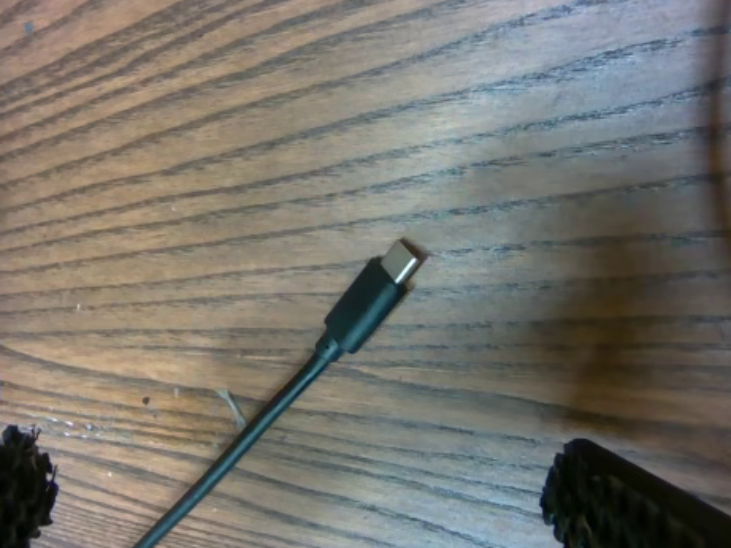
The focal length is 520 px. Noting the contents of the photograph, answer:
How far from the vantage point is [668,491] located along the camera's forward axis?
3.05 inches

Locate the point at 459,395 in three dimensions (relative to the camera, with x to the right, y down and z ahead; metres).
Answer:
(0.021, 0.028, 0.120)

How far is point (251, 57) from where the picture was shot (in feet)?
0.409

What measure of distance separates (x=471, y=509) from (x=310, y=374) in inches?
1.93

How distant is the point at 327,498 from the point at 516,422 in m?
0.054

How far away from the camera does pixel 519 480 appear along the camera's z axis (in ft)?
0.388

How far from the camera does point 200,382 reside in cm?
14.3

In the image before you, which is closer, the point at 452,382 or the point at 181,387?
the point at 452,382

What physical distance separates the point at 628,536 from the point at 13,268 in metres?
0.183

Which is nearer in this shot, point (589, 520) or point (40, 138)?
point (589, 520)

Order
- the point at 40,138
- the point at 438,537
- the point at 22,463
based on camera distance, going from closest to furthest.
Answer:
the point at 22,463, the point at 438,537, the point at 40,138

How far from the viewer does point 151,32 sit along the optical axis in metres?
0.133

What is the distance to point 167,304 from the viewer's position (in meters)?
0.143

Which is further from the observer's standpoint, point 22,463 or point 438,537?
point 438,537

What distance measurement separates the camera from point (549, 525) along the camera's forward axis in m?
0.117

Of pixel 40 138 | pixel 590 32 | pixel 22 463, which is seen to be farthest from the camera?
pixel 40 138

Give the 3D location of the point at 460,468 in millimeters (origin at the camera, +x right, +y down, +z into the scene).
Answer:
(22, 45, 122)

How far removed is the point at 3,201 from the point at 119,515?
111 millimetres

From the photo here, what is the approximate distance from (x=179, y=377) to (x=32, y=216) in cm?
7.4

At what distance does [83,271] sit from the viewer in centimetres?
15.2

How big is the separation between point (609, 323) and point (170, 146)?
114 millimetres

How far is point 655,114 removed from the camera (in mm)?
101

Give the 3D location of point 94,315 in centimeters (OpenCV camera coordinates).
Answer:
(-8.5, 1.3, 15.3)
